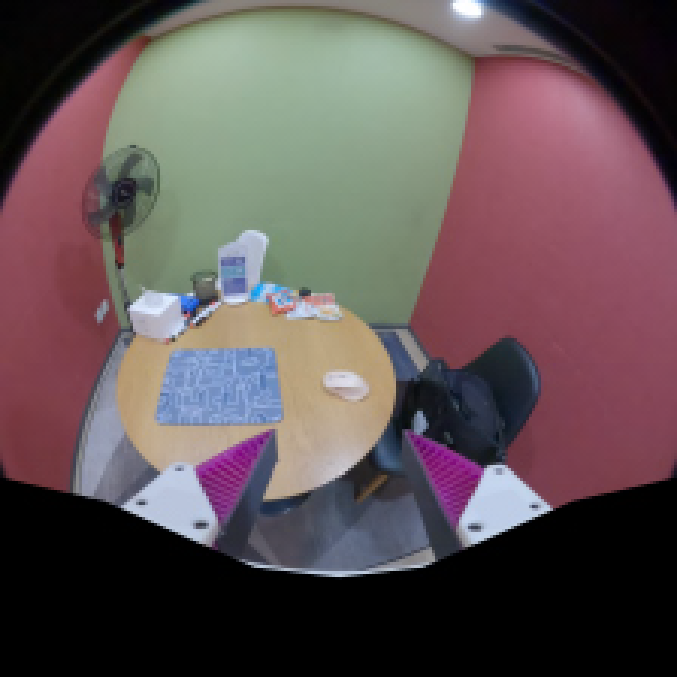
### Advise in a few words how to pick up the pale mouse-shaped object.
Grip it gently by its sides

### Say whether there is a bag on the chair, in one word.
Yes

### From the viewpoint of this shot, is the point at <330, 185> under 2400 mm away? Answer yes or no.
Yes.

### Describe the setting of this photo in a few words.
A small room with red and green walls

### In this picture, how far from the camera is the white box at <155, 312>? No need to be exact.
The depth is 610 mm.

